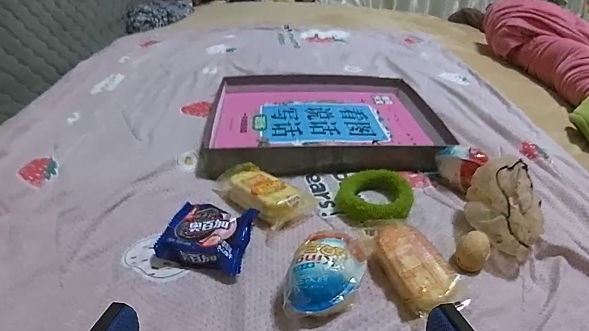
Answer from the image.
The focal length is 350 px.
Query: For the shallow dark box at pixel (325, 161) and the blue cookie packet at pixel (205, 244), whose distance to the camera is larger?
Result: shallow dark box
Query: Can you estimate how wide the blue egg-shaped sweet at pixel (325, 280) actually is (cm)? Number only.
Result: 4.7
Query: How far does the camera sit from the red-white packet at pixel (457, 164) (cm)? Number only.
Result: 34.3
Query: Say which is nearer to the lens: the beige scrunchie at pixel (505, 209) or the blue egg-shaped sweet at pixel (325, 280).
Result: blue egg-shaped sweet
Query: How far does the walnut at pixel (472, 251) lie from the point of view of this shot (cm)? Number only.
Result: 25.1
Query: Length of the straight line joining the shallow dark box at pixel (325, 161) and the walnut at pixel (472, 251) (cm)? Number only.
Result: 19.2
